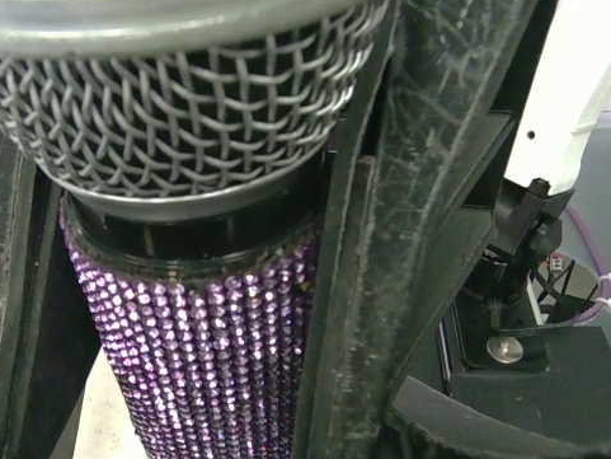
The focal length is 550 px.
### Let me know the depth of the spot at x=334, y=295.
The camera is 7.1 centimetres from the spot at x=334, y=295.

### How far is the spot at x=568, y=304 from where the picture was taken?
Somewhere near 56.7 centimetres.

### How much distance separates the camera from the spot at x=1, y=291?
I'd say 7.4 centimetres.

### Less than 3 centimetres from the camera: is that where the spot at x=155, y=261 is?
No

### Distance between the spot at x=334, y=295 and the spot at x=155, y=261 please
The distance is about 2.4 centimetres.

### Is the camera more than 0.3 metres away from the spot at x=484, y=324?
Yes

